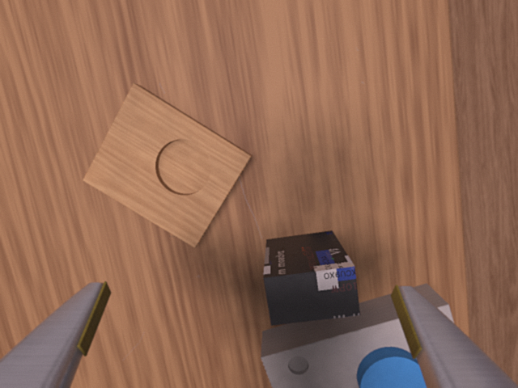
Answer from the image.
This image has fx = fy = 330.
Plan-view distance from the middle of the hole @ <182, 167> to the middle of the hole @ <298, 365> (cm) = 15.9
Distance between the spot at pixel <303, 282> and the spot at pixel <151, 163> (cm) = 13.3
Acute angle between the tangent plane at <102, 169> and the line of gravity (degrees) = 90
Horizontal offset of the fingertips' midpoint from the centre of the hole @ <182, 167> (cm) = 6.6
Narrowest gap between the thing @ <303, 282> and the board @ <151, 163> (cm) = 4.2
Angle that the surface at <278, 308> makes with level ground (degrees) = 0
